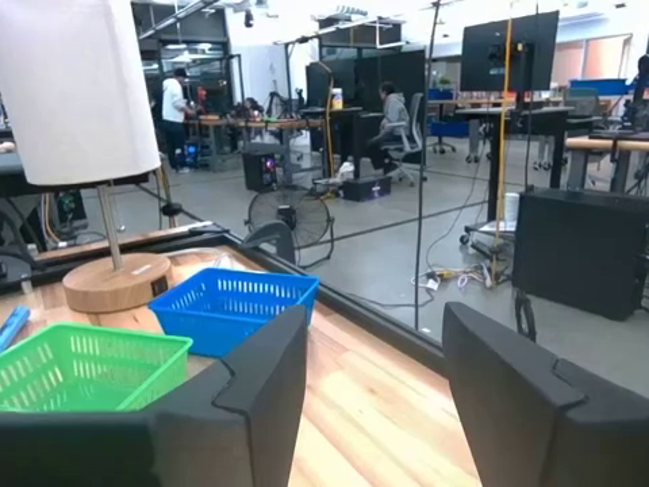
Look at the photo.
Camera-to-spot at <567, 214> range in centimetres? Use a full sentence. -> Measured from the camera, the spot at <567, 214> is 212 cm away.
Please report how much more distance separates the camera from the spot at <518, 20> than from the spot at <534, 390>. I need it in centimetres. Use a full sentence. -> The distance from the camera to the spot at <518, 20> exceeds that to the spot at <534, 390> by 230 cm.
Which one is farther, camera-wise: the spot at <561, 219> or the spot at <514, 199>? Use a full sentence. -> When the spot at <561, 219> and the spot at <514, 199> are compared by camera distance, the farther is the spot at <514, 199>.
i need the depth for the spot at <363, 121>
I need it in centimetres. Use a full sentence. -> The distance between the lens and the spot at <363, 121> is 486 cm.
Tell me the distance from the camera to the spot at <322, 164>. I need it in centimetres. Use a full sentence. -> Looking through the camera, the spot at <322, 164> is about 529 cm away.
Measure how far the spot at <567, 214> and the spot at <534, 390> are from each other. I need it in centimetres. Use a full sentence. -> The distance from the spot at <567, 214> to the spot at <534, 390> is 237 cm.
